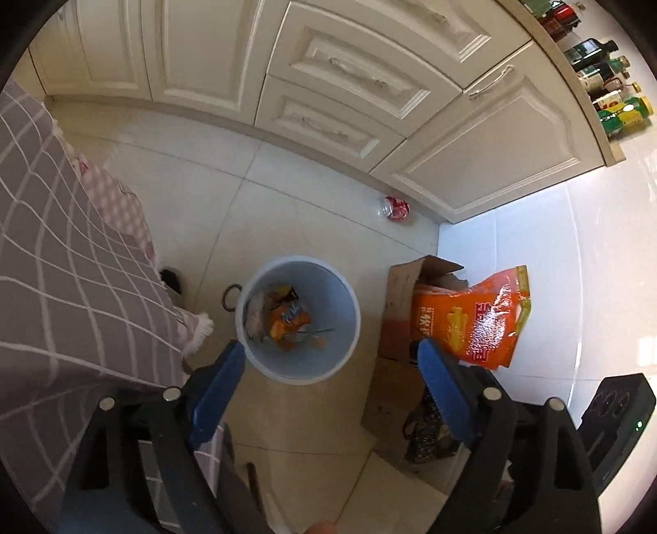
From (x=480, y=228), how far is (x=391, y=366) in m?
0.569

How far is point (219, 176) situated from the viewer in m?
0.695

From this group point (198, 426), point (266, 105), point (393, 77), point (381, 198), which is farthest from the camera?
point (381, 198)

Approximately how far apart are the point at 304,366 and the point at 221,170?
0.627 m

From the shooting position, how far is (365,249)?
849 millimetres

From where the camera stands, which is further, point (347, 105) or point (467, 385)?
point (347, 105)

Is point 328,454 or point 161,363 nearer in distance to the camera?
point 161,363

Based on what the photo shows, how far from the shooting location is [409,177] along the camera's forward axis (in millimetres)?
750

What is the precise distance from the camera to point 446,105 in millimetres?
438

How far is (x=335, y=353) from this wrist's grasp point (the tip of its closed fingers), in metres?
0.409

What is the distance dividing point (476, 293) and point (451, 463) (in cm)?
51.3

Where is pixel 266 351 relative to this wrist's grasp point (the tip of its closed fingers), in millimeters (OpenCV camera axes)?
(-161, 161, 477)

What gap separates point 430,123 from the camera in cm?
50.9

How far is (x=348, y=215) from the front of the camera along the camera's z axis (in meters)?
0.843

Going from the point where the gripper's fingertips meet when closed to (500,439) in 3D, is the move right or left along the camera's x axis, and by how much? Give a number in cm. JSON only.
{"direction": "right", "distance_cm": 4.9}

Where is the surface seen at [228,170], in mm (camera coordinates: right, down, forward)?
(-323, -328, 707)

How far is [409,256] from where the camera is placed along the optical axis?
91.9 centimetres

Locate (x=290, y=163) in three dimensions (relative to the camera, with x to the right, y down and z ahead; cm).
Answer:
(-13.6, -37.3, 78.7)

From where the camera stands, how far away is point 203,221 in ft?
2.171

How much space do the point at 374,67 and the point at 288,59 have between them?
7.71 inches

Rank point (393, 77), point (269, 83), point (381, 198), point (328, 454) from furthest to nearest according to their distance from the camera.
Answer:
1. point (381, 198)
2. point (328, 454)
3. point (269, 83)
4. point (393, 77)

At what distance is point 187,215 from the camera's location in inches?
25.42

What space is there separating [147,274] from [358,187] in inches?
31.09

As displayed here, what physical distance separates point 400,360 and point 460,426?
650 millimetres

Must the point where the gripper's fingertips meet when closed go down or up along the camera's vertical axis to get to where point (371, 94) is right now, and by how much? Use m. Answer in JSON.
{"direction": "up", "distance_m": 0.457}

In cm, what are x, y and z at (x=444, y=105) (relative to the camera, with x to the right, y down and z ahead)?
(26.2, -38.7, 44.0)

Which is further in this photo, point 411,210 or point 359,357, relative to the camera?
point 411,210
